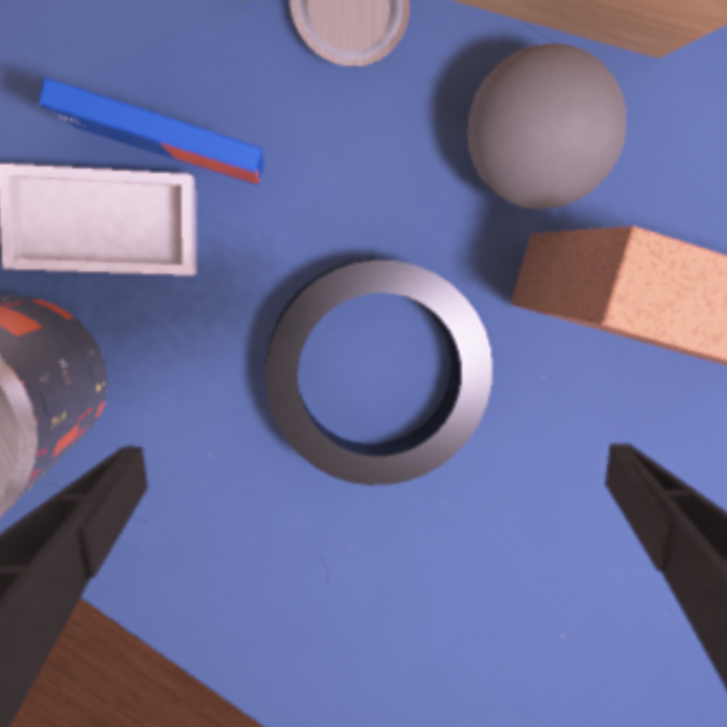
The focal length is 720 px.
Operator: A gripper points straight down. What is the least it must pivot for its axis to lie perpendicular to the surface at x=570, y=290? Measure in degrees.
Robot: 90°
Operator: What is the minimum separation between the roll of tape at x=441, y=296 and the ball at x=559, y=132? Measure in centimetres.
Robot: 4.4 centimeters
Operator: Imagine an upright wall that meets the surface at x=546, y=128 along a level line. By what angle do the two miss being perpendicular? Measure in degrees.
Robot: 22°
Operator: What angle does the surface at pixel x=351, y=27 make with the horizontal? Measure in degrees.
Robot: 0°
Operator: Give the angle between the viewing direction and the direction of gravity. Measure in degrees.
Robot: 11°
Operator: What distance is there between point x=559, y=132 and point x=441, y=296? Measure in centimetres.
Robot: 8.6 centimeters
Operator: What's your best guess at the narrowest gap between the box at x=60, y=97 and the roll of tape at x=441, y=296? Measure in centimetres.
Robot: 4.8 centimeters
